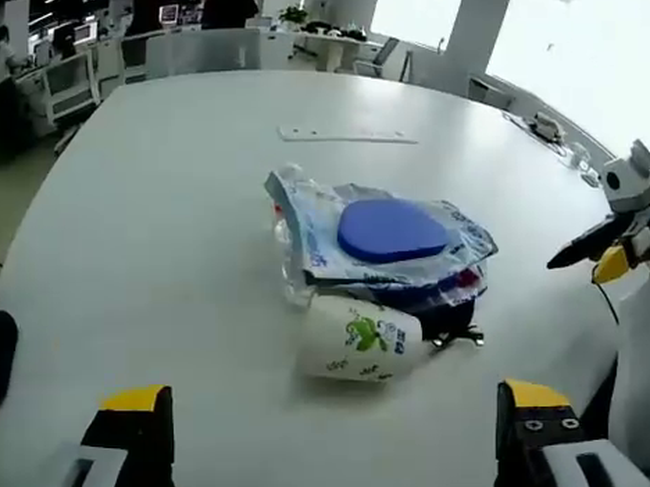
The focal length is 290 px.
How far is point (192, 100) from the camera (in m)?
0.56
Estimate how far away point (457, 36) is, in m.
2.26
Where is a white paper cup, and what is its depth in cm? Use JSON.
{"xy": [356, 339], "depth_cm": 17.9}
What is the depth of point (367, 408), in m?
0.20
